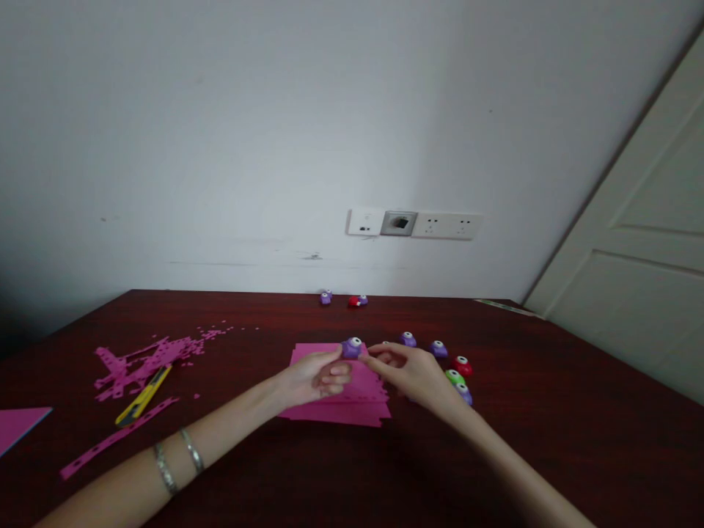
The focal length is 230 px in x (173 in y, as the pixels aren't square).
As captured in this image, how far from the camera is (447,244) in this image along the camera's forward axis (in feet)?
2.246

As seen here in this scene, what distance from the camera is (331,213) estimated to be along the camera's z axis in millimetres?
591

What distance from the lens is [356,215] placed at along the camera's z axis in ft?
1.955

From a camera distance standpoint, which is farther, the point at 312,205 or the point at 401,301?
the point at 401,301

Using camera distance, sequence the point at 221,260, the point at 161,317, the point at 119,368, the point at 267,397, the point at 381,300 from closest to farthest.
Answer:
1. the point at 267,397
2. the point at 119,368
3. the point at 161,317
4. the point at 221,260
5. the point at 381,300

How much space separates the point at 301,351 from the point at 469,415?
0.956 feet

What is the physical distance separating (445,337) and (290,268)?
446 mm

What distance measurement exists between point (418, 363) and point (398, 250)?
41.7 cm

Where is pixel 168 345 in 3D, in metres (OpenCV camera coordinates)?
(-0.381, 0.226, 0.411)

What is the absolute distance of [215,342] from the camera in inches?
17.67

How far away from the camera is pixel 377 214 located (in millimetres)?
607

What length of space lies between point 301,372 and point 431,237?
537 mm

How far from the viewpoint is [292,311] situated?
0.617m

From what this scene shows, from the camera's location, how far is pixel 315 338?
0.500 metres

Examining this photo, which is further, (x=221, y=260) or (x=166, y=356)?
(x=221, y=260)

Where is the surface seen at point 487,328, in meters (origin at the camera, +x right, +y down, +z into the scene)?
(0.318, 0.205, 0.628)

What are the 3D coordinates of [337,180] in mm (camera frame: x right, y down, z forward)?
(-41, -278, 568)

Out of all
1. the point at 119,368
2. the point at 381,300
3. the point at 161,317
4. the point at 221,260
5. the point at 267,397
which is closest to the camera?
the point at 267,397

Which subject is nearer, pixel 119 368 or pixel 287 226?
pixel 119 368

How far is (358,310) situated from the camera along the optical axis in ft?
2.132

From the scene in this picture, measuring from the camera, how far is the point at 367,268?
0.677m

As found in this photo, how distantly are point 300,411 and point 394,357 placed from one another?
0.178 metres

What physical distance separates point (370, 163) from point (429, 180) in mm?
157
